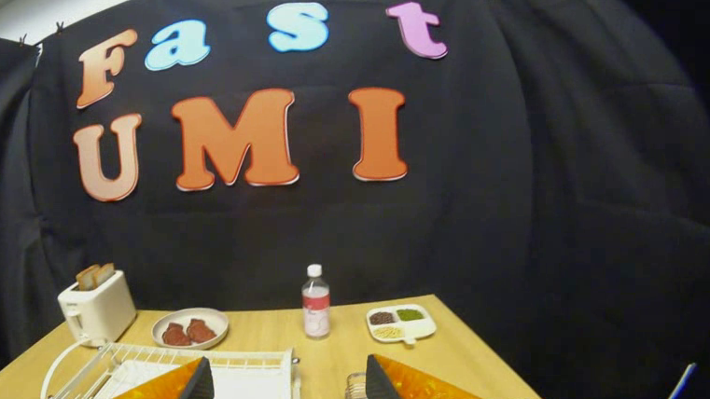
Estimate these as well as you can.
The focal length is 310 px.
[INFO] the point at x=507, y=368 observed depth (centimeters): 45
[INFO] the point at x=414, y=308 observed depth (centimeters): 71
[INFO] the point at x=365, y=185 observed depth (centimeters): 83
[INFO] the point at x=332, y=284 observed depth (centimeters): 84
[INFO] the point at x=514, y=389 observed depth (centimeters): 39
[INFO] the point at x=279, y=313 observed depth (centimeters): 71
